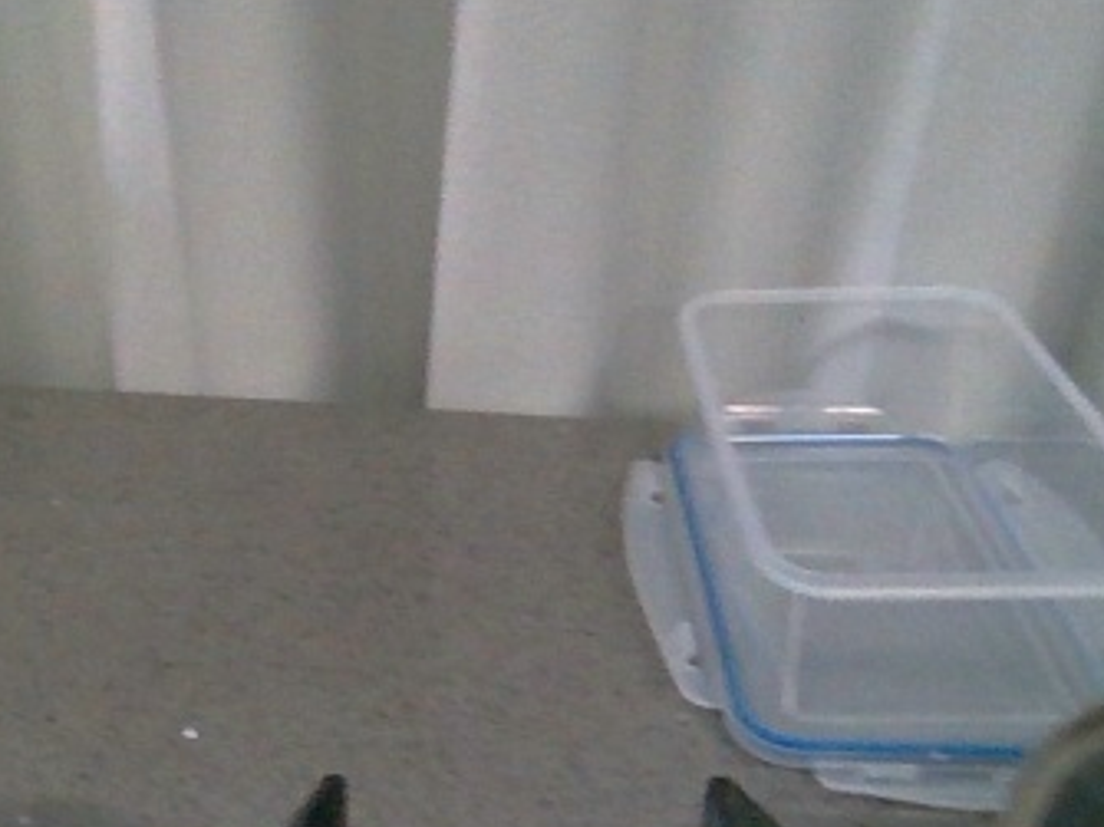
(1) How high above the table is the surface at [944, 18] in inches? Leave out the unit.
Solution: 7.2
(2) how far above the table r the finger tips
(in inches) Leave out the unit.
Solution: 8.4
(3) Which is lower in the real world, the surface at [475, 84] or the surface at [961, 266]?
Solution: surface at [961, 266]
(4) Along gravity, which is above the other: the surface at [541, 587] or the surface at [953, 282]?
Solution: surface at [953, 282]
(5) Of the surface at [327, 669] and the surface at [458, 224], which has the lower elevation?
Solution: surface at [327, 669]
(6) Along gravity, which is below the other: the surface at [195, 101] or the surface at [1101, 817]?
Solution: surface at [1101, 817]
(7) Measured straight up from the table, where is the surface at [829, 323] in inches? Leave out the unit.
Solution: 2.1
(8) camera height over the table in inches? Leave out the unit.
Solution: 11.3
